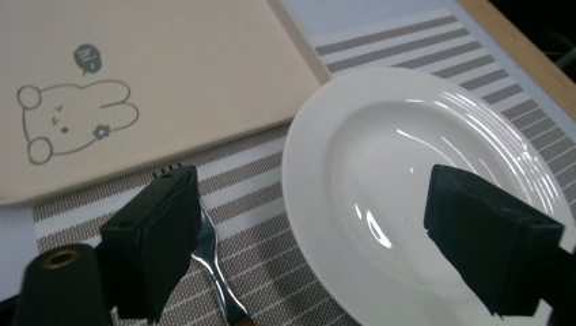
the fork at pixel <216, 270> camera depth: 7 in.
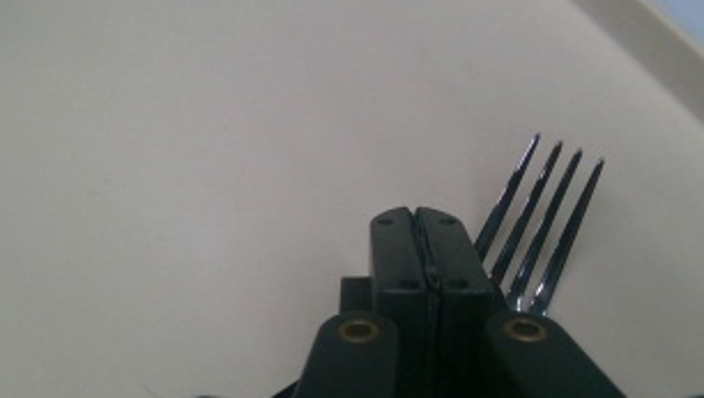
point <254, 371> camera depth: 5 in.
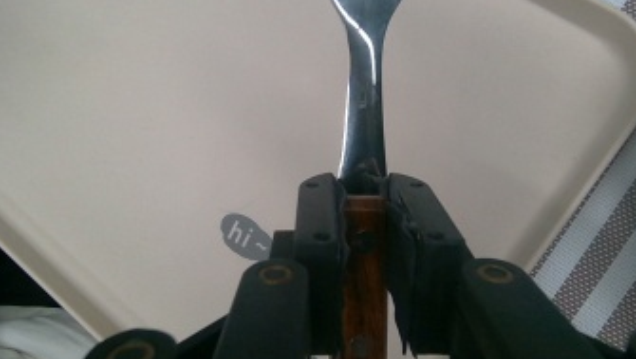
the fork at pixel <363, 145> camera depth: 4 in.
